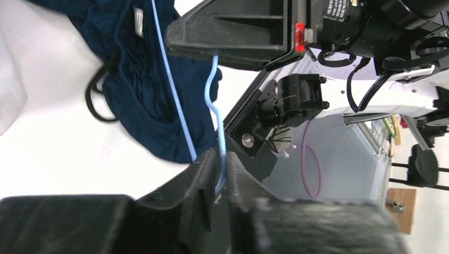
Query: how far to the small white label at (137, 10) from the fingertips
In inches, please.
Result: Approx. 12.5 inches.
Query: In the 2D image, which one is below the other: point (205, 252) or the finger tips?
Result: Point (205, 252).
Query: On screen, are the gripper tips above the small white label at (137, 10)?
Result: No.
